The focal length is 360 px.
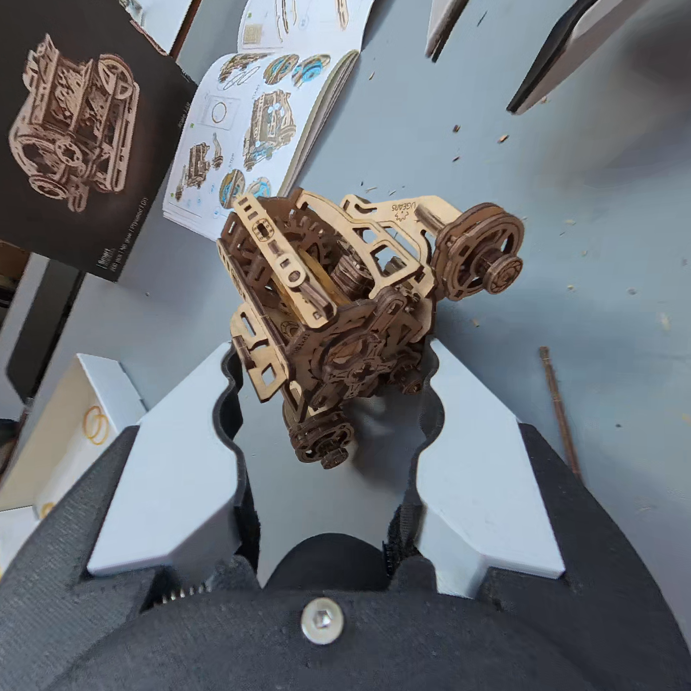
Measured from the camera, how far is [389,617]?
48 mm

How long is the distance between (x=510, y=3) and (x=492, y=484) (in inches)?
10.02

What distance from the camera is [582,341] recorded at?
0.149 m

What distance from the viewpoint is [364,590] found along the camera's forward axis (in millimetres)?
147

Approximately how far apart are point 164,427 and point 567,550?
0.089 metres

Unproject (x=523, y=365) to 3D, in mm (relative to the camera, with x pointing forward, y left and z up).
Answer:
(157, -76, -10)

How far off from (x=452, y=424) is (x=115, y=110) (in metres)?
0.366

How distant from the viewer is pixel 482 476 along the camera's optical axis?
75 millimetres

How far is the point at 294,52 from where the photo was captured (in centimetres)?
27.7

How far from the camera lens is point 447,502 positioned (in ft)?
0.227

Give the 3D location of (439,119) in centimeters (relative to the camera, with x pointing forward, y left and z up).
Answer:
(21.1, -5.1, 12.4)

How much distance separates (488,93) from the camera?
0.200 m

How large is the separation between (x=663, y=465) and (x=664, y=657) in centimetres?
10.3

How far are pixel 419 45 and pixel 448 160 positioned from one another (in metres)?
0.088

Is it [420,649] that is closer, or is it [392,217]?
[420,649]

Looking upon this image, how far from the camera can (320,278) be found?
0.132 meters

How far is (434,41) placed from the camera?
0.439 feet

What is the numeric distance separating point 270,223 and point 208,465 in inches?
3.28

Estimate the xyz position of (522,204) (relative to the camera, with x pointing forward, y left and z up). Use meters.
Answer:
(0.176, -0.082, 0.065)
